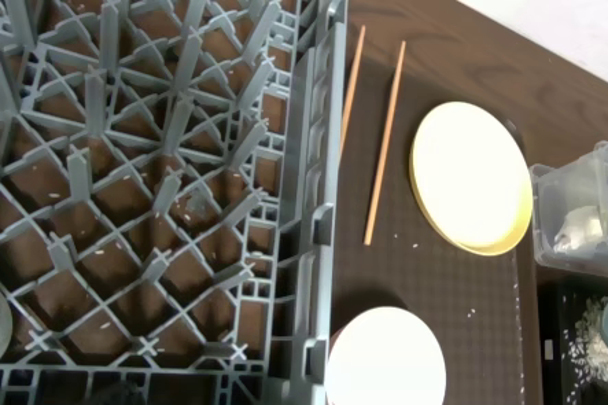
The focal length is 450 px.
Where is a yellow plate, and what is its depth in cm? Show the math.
Pixel: (468, 170)
Opposite edges: (451, 103), (488, 254)
Size in pixels = √((488 - 451)² + (254 - 103)²) = 155 px
Physical size ≈ 18.1 cm
Distance from the camera = focal length · physical size / size in pixels = 450 · 18.1 / 155 = 52.5 cm
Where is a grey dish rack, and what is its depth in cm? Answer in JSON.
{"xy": [124, 190], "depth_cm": 34.2}
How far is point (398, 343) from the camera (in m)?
0.41
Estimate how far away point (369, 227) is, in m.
0.45
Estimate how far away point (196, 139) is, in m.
0.37
